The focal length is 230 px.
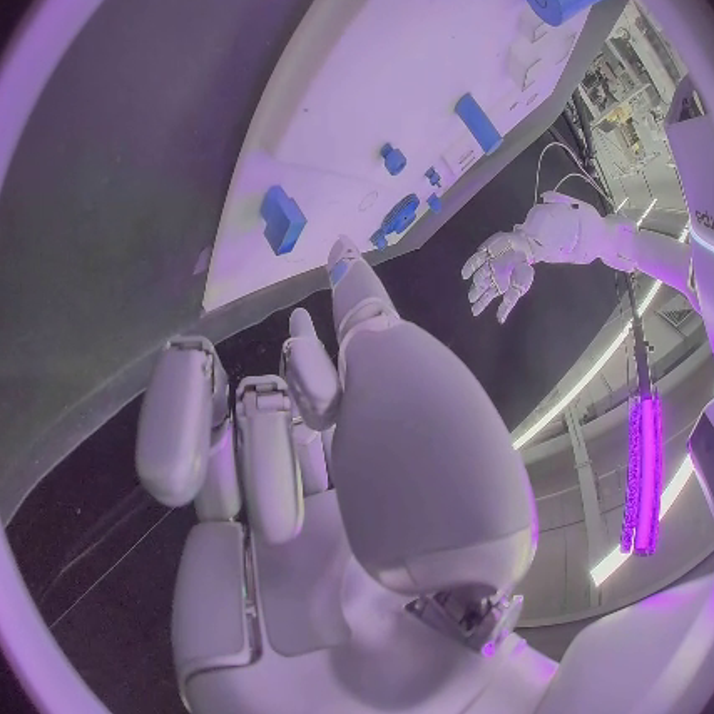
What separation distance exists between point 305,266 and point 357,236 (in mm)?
77

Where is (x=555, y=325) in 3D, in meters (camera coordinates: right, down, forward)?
(1.129, -0.142, 0.971)

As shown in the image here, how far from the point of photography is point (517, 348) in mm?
1040

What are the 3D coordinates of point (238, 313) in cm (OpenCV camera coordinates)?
(-12.1, -3.5, 20.9)

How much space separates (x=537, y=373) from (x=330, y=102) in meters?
1.459

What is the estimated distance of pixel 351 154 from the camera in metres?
0.106

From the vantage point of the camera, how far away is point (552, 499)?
1939mm

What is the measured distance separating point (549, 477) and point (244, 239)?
3383 mm

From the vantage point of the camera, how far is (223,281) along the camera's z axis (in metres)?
0.143

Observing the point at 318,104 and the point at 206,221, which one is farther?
the point at 206,221

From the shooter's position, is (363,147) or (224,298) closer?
(363,147)

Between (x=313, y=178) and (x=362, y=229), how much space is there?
142mm

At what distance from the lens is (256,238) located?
134 mm

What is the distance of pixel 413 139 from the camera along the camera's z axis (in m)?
0.127

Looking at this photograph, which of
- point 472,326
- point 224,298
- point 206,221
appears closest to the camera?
point 206,221

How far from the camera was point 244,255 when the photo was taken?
5.46 inches

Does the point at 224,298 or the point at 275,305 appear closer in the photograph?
the point at 224,298

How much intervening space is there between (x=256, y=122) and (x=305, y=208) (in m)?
0.077

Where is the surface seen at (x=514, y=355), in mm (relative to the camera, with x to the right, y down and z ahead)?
(861, -5, 1053)

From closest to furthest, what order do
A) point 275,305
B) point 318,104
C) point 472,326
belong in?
point 318,104 → point 275,305 → point 472,326

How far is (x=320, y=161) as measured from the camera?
9.7 centimetres

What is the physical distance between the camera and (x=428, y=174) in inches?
8.94

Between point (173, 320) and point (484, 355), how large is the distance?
1.245 m
